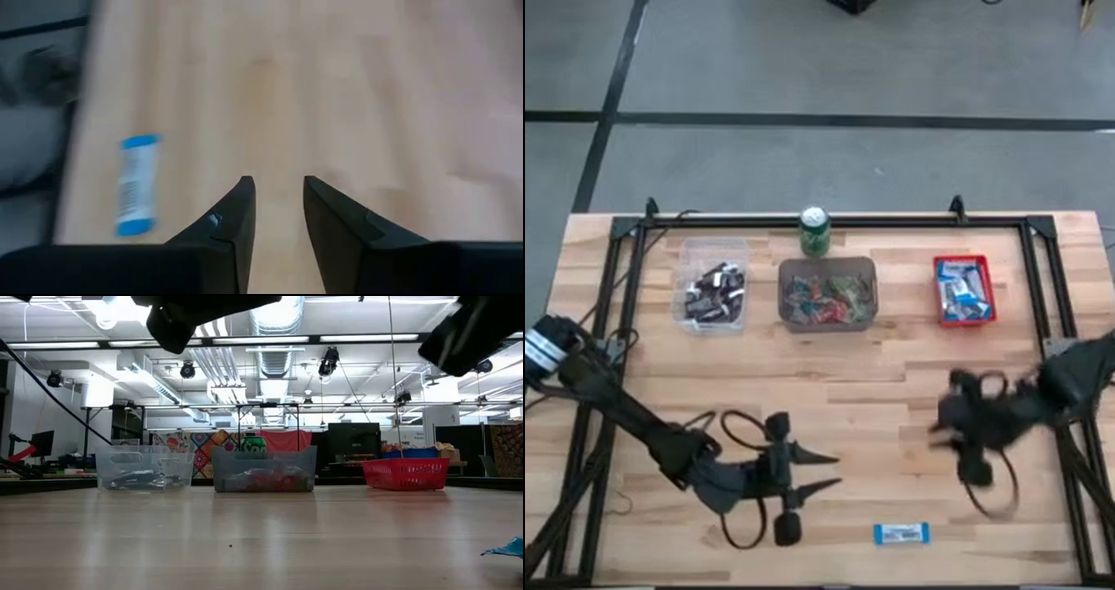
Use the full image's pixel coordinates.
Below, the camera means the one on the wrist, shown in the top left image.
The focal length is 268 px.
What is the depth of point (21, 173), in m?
0.282
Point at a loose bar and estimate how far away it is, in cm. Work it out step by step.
Pixel: (136, 184)
Opposite edges: (135, 234), (139, 136)
Size in pixels = sqrt((139 - 135)^2 + (234 - 136)^2) = 98 px
Physical size: about 9.6 cm
Distance from the camera = focal length * physical size / size in pixels = 268 * 9.6 / 98 = 26.3 cm
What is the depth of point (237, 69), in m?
0.280
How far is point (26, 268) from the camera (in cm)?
3.4
